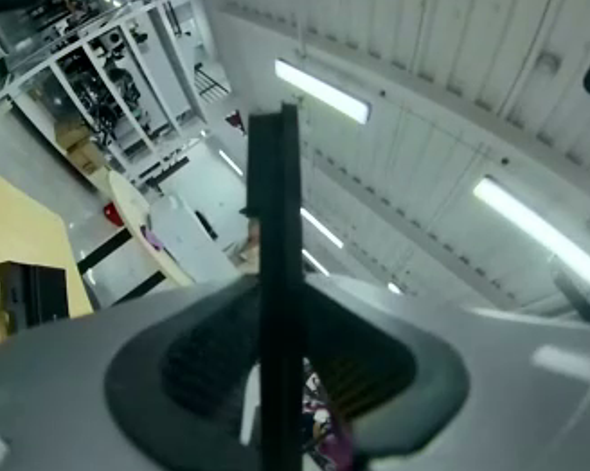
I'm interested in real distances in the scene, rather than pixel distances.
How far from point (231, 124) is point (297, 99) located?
2.853 metres

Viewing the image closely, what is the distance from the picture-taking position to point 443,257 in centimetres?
316.9

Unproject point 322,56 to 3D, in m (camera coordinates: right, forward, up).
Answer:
(0.281, 2.052, 1.568)

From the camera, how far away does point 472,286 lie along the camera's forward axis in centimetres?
301.6

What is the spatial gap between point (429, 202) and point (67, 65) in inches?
161.41

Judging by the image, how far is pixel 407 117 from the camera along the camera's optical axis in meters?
2.159

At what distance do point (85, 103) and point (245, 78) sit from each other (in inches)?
97.59

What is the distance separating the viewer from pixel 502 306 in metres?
2.862

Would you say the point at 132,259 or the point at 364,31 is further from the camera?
the point at 132,259

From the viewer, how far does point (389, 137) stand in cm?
251.6

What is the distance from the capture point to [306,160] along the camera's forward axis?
398.3 centimetres

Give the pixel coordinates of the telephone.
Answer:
(33,295)

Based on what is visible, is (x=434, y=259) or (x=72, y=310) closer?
(x=72, y=310)

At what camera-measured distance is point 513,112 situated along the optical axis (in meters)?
1.415

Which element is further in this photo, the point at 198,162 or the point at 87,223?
the point at 198,162

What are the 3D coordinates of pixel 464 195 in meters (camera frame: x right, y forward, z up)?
(1.586, 2.341, 0.295)

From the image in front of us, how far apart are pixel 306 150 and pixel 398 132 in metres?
1.738

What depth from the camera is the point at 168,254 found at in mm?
1516
